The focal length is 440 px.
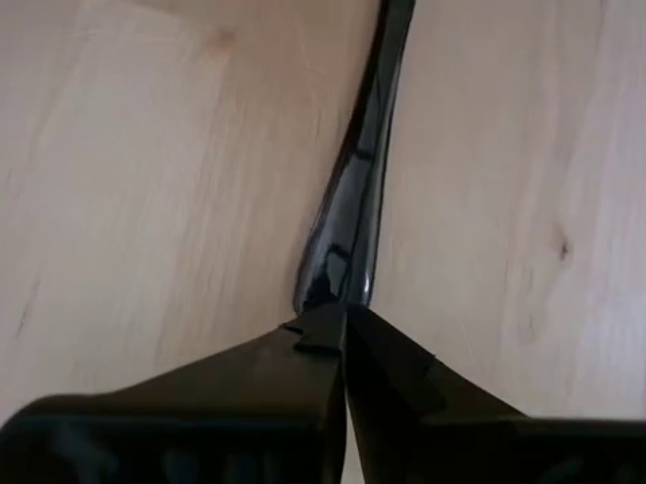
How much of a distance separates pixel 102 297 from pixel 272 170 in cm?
5.9

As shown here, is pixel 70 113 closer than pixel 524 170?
Yes

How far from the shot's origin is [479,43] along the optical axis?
0.144m

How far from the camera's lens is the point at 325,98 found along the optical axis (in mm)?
132

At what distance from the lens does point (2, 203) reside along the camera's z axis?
0.111 meters

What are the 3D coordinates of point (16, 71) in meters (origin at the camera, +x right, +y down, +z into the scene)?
(-0.088, -0.049, 0.118)

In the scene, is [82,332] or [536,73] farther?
[536,73]

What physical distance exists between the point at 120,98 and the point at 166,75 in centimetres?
1.5

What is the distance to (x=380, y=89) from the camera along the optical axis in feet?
0.444

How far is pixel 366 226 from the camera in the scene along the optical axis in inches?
4.97

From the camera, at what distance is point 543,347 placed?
13.2 cm

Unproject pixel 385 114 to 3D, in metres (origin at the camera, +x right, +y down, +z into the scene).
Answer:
(0.019, -0.038, 0.134)

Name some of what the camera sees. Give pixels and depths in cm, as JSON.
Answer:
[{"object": "dark utensil", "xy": [351, 202], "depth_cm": 12.7}]

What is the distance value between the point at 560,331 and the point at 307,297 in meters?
0.076

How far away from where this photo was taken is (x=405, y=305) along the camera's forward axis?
0.415 feet

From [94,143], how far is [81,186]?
13mm

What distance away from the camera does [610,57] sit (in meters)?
0.151

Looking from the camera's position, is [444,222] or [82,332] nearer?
[82,332]
